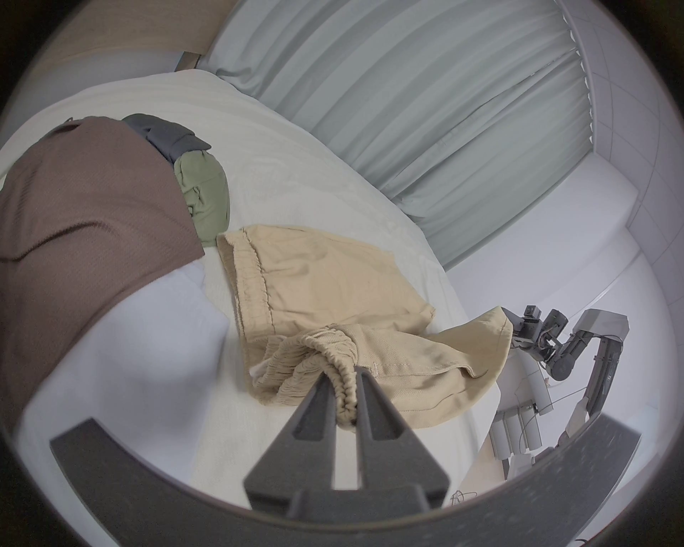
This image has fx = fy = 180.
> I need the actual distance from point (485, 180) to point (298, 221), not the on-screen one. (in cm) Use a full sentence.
The segment joining point (485, 180) and point (298, 221) has a length of 168.1 centimetres.
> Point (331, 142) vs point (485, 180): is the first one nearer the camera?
Yes.
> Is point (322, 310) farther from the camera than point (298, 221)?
No.
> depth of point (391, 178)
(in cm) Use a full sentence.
Judging by eye, point (391, 178) is 119.4 centimetres from the camera.
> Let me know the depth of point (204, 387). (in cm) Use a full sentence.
In camera coordinates, point (204, 387) has a depth of 10.5 centimetres.
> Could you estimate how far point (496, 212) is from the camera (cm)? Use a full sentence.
The estimated depth of point (496, 212) from the camera is 146.0 centimetres.
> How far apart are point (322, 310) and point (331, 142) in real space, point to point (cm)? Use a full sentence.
Measured point to point, point (322, 310) and point (331, 142) are 111.5 centimetres apart.
